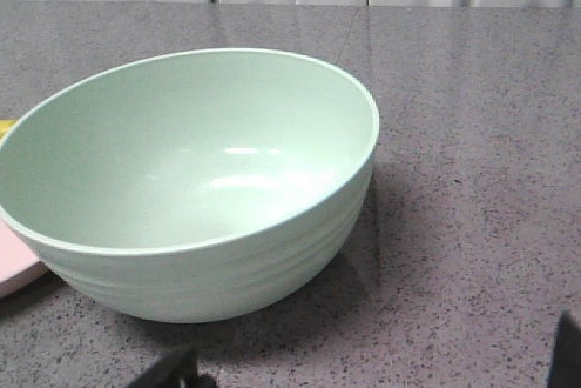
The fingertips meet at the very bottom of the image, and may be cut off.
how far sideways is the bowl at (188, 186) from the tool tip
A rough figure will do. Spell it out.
left: thirteen centimetres

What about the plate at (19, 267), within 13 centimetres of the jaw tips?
no

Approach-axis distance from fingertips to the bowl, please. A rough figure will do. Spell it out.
twenty-eight centimetres

